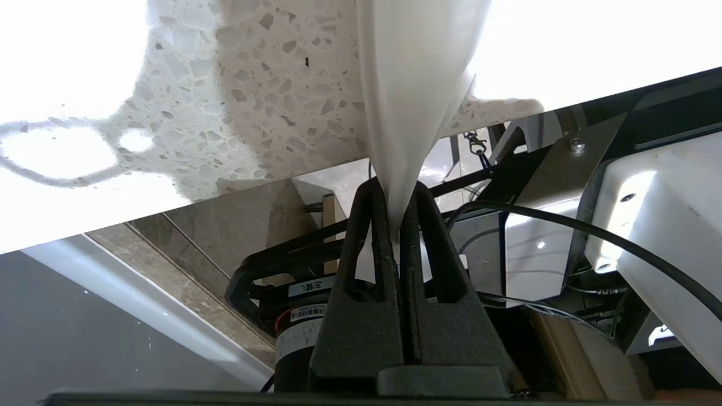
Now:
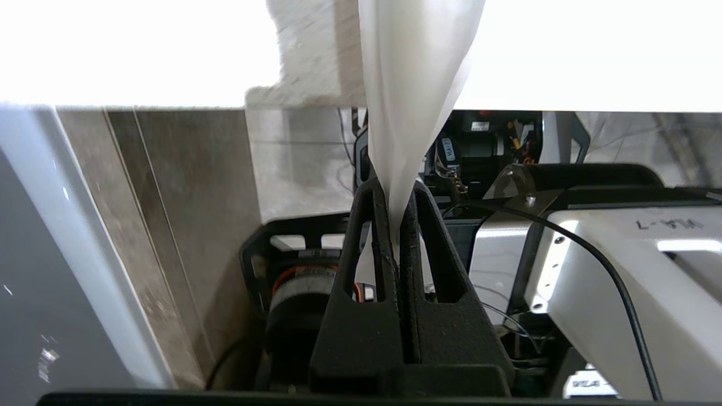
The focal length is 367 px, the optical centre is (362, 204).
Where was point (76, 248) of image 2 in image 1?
[94, 285]
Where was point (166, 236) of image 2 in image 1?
[177, 245]
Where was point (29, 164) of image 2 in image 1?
out of view
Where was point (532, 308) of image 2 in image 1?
[597, 268]
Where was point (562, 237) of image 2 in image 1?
[631, 194]
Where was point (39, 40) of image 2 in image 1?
out of view
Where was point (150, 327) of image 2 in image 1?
[200, 326]
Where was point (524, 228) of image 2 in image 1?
[574, 196]
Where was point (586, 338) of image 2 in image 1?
[677, 320]
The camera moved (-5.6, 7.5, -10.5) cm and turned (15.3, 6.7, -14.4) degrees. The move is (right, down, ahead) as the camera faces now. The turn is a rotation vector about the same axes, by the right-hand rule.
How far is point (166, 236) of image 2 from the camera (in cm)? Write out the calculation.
Match in image 1: (177, 245)
Lens distortion: small
Corrected for the turn = (177, 245) rotated by (-15.3, -6.7, 14.4) degrees = (90, 295)
Disparity in x = 90 - 166 = -76 px
Pixels from centre = 90 - 362 = -272 px
Depth = (focal length * move right - pixels from centre * move ahead) / disparity = (367 * (-5.6) - (-272) * (-10.5)) / (-76) = (-2055.2 - 2856) / (-76) = -4911.2 / (-76) = 64.6 cm
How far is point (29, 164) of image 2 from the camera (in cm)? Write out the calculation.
Match in image 1: out of view, so can't triangulate
Estimated depth ~ 48.2 cm
